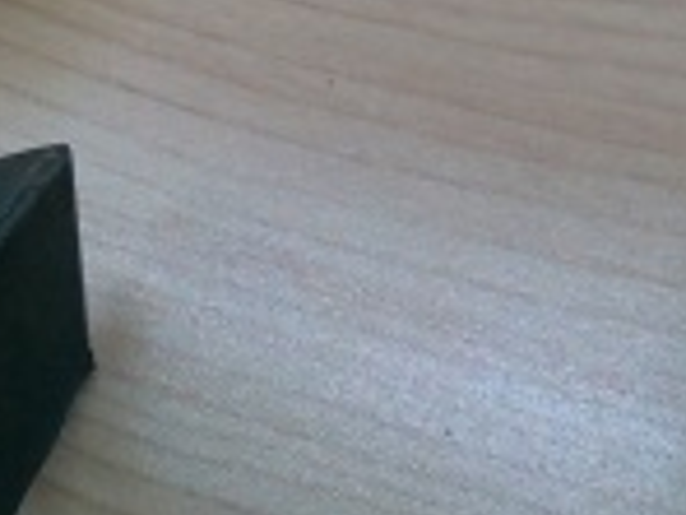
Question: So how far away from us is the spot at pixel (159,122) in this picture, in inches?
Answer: The spot at pixel (159,122) is at a depth of 4.6 inches.

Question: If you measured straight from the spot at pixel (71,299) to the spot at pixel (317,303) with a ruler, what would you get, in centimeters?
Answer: The spot at pixel (71,299) and the spot at pixel (317,303) sit about 3.0 centimeters from each other.

